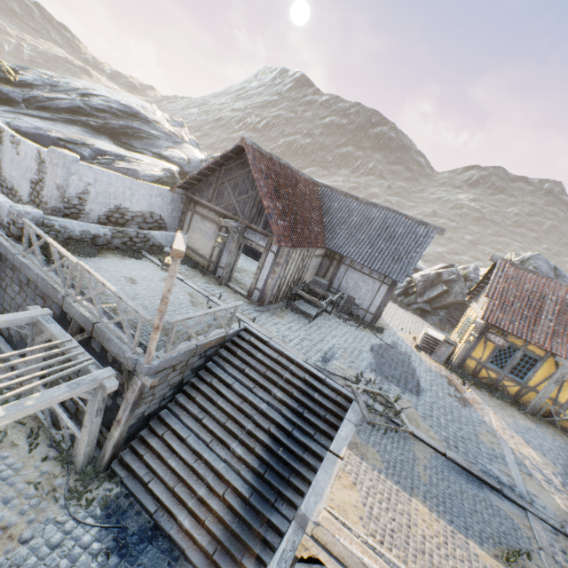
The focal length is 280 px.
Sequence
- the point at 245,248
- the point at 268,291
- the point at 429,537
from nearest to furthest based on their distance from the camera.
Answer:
the point at 429,537, the point at 268,291, the point at 245,248

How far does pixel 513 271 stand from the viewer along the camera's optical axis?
46.4 feet

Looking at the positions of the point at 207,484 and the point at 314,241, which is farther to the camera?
the point at 314,241

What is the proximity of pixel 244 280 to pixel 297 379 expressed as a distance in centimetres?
675

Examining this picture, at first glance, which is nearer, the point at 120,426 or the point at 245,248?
the point at 120,426

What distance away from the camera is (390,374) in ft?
36.8

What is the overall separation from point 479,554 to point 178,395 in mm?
7929

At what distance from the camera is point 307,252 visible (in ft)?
44.6

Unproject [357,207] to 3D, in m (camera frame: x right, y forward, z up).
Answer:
(4.21, 16.31, 4.41)

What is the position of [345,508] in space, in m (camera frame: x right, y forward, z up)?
(1.17, 5.39, -4.27)

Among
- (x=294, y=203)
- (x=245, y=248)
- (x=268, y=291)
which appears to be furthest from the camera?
(x=245, y=248)

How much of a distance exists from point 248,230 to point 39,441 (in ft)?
30.6

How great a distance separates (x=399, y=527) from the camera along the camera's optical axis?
546cm

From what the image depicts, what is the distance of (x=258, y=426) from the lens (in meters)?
8.21

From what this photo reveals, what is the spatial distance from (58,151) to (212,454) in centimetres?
1094

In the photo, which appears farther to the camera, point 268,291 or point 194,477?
point 268,291

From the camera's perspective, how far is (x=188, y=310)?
9.79 m

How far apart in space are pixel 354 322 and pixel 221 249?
25.7 ft

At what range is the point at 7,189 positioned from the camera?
11359 mm

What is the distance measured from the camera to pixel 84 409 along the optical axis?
7648 mm

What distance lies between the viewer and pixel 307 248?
43.5 ft

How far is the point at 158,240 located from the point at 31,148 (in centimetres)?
525

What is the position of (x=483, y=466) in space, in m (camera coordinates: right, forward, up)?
(5.69, 8.11, -5.21)
